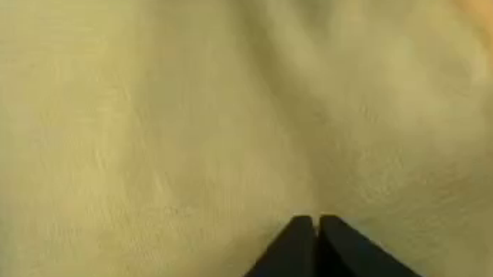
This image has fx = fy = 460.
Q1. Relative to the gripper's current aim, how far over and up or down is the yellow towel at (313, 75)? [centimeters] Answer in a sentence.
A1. You point straight at the yellow towel at (313, 75) after moving 0.0 centimetres left and 3.3 centimetres up.

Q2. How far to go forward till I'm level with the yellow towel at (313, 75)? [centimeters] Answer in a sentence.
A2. Measured along the approach axis, the fingertips are short of the yellow towel at (313, 75) by 2.4 centimetres.

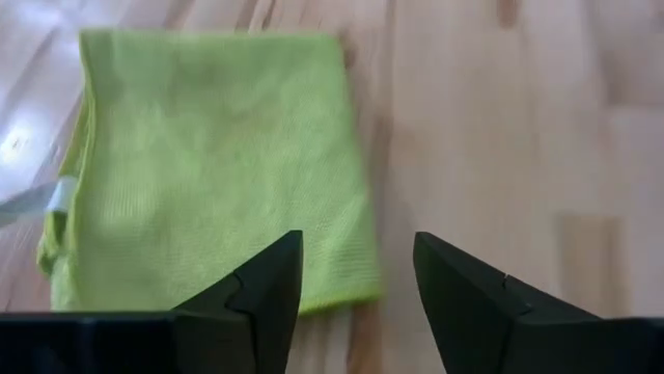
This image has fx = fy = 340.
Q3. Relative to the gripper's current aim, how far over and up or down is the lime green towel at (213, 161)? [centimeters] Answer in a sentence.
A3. You point straight at the lime green towel at (213, 161) after moving 7.3 centimetres left and 1.0 centimetres up.

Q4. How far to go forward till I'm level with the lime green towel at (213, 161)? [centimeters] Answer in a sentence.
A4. Measured along the approach axis, the fingertips are short of the lime green towel at (213, 161) by 7.2 centimetres.

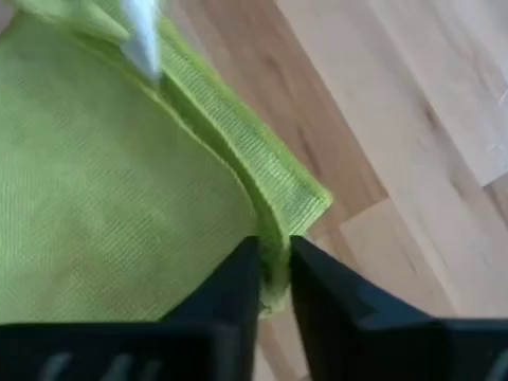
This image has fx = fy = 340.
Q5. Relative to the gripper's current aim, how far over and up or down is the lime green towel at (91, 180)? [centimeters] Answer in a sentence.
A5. You point straight at the lime green towel at (91, 180) after moving 7.7 centimetres left and 0.8 centimetres up.

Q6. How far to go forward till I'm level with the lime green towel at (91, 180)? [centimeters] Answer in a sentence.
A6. Measured along the approach axis, the fingertips are short of the lime green towel at (91, 180) by 4.7 centimetres.

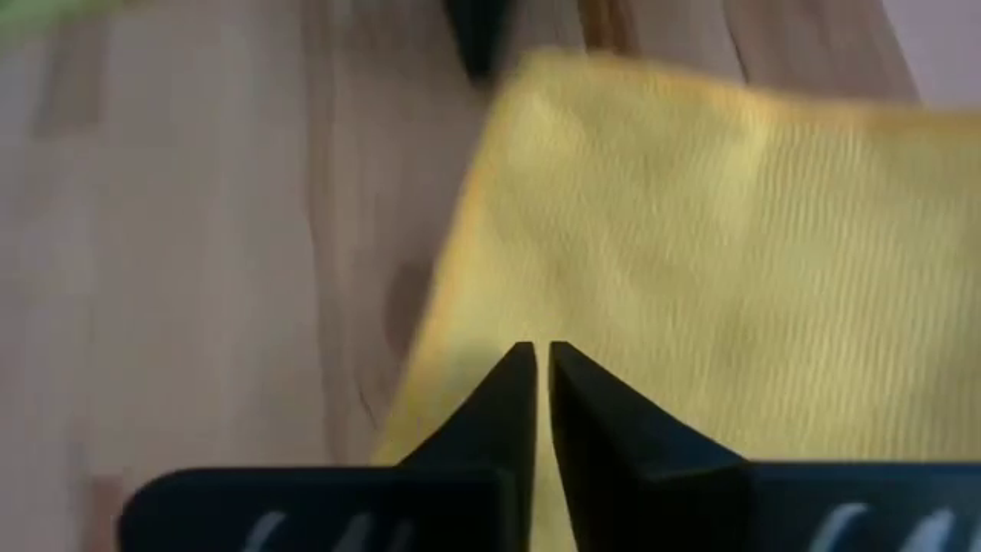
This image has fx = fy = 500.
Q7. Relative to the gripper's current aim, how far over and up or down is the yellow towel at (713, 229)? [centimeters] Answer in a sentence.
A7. You point straight at the yellow towel at (713, 229) after moving 5.1 centimetres right and 1.9 centimetres up.

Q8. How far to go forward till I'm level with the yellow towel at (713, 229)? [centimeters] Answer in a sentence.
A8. Measured along the approach axis, the fingertips are short of the yellow towel at (713, 229) by 4.1 centimetres.

